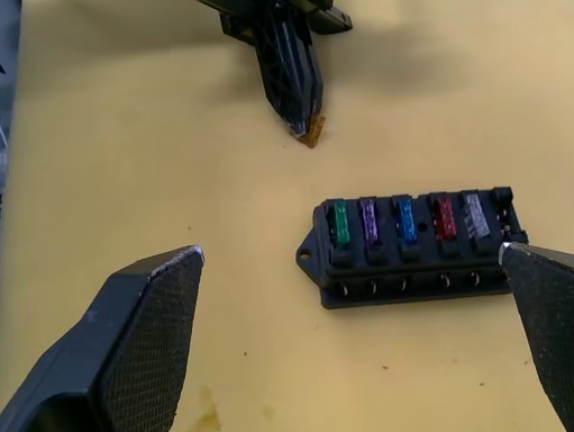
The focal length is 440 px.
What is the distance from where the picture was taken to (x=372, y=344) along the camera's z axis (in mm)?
194

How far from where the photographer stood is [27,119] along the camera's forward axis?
0.882 feet

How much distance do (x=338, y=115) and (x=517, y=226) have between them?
0.379ft

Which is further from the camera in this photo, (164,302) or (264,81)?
(264,81)

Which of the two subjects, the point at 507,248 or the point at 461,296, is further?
the point at 461,296

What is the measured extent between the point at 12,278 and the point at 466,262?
0.223m

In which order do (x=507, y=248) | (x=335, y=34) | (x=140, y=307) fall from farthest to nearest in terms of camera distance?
1. (x=335, y=34)
2. (x=507, y=248)
3. (x=140, y=307)

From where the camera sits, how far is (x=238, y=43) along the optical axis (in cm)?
28.2

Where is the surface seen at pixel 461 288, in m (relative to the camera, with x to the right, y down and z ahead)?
(0.080, 0.034, 0.193)

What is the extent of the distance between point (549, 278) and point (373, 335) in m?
0.124

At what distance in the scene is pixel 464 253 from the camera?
0.187 metres

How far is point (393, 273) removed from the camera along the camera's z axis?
189 mm

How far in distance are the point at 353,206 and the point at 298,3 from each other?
5.07 inches

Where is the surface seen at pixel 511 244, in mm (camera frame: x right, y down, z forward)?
(53, 7, 98)

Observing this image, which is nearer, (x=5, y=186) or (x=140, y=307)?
(x=140, y=307)

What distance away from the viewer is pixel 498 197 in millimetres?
195

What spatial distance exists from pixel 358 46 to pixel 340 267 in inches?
6.31

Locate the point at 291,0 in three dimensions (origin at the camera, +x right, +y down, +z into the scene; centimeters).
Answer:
(0.3, -12.2, 24.4)

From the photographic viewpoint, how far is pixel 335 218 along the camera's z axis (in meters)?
0.195

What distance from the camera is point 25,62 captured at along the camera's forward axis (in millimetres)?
289

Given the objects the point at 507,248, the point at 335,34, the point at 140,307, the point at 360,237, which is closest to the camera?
the point at 140,307

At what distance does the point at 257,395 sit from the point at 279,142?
133 millimetres

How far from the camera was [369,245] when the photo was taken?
0.613 ft
